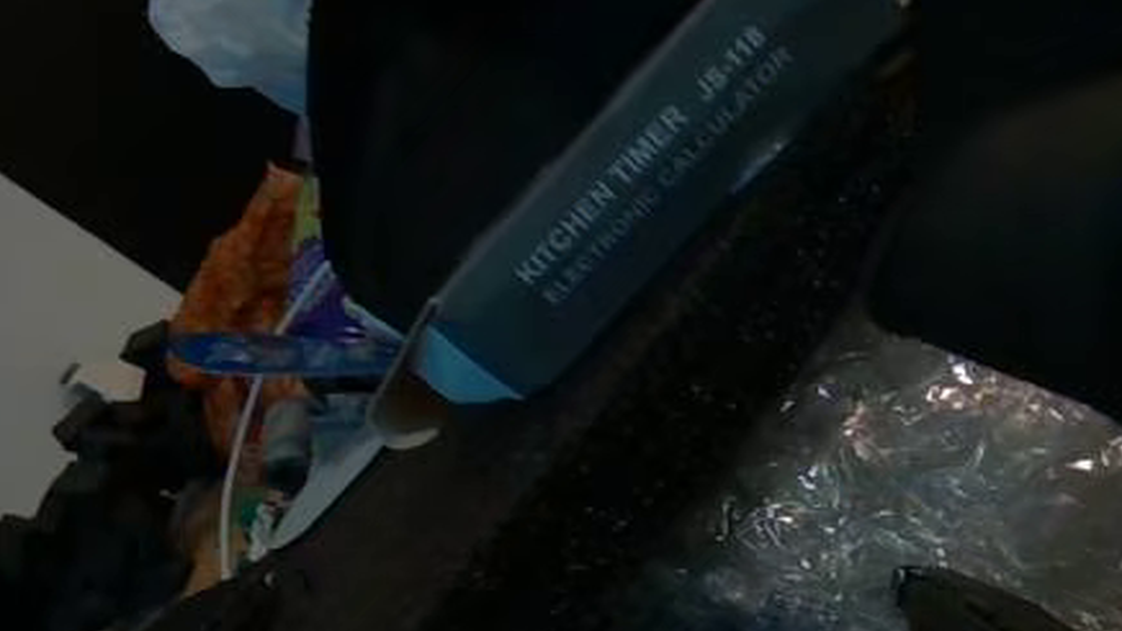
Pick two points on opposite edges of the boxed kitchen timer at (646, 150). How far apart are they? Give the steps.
Actual span ≈ 2.1 cm
Endpoints: (603, 112), (713, 209)
Span in the image = √((713 - 603)² + (209 - 112)²) = 147 px
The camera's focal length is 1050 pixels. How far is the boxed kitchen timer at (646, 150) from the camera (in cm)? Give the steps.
Depth = focal length × actual span / span in the image = 1050 × 2.1 / 147 = 15.0 cm
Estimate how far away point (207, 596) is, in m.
0.108
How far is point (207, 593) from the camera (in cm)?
11.0
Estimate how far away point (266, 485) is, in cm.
46.3
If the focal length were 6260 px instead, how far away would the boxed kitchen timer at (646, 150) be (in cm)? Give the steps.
Depth = focal length × actual span / span in the image = 6260 × 2.1 / 147 = 89.4 cm
